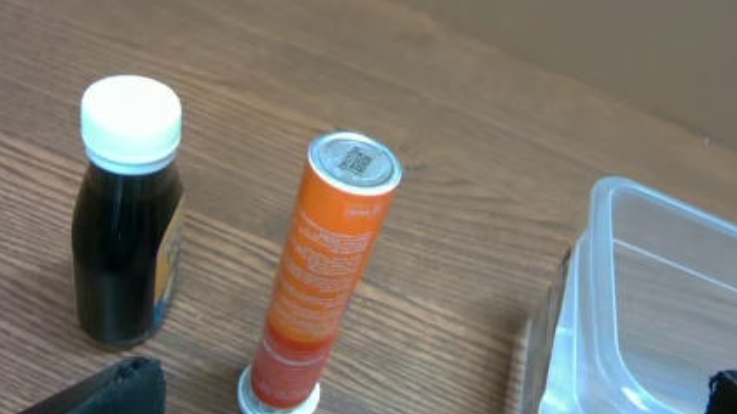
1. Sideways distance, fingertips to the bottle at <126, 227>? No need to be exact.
Left by 10 cm.
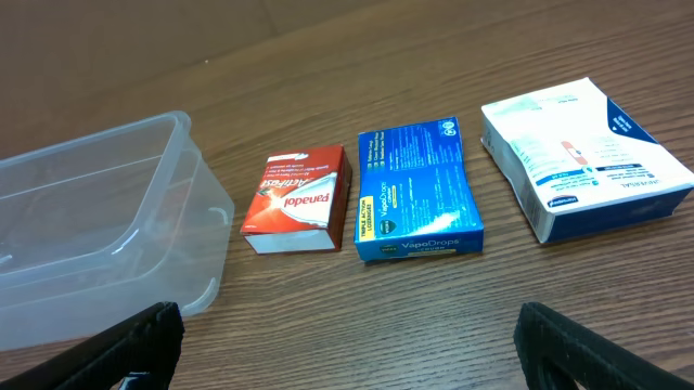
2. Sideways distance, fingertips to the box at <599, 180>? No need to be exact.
Right by 15 cm.
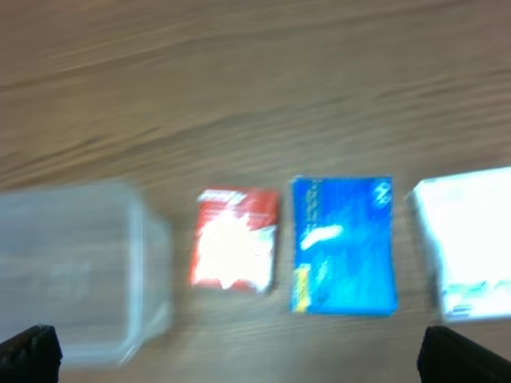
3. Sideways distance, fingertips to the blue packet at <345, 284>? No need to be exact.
Right by 9 cm.
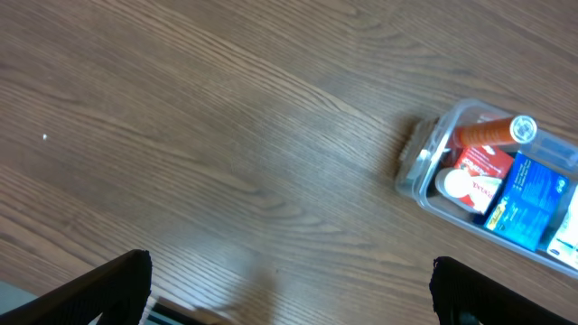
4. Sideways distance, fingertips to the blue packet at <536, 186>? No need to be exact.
Right by 33 cm.
